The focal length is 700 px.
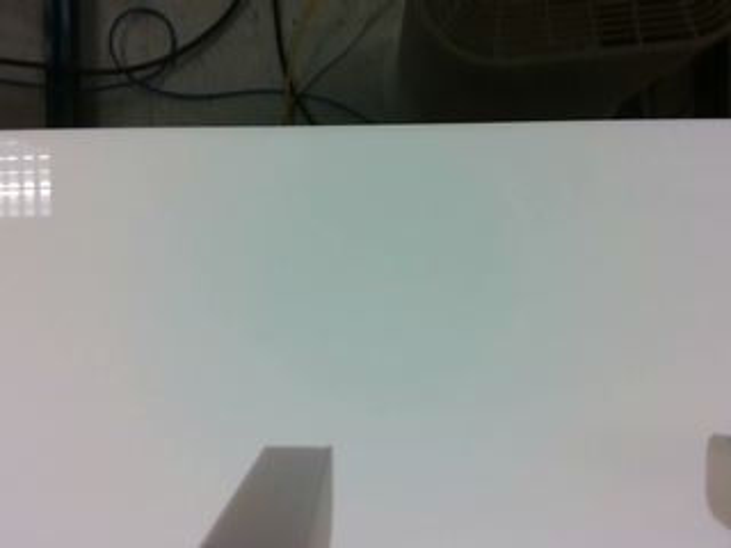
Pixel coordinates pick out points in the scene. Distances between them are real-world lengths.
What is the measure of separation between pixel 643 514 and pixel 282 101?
3.552 ft

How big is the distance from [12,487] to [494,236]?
269 millimetres

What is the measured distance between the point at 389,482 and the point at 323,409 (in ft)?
0.161

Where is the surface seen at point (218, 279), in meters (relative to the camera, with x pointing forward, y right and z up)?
(0.349, -0.074, -0.003)

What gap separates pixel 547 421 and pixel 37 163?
0.282 metres

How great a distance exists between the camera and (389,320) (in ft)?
1.145

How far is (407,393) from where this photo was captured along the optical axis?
1.145 feet

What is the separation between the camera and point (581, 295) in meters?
0.349

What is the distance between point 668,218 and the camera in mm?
350

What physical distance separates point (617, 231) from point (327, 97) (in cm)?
101.2

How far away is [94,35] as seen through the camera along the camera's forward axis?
51.04 inches

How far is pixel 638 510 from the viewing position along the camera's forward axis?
34.8cm

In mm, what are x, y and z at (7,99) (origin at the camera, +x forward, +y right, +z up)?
(1295, -658, 318)

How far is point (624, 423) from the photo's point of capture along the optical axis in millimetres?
349

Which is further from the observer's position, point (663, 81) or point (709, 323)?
point (663, 81)

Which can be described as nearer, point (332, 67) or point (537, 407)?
point (537, 407)

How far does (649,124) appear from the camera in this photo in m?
0.351

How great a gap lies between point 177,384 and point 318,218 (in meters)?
0.109

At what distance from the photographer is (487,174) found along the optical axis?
0.350m

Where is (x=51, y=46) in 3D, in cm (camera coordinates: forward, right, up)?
(128.2, -57.2, 41.0)
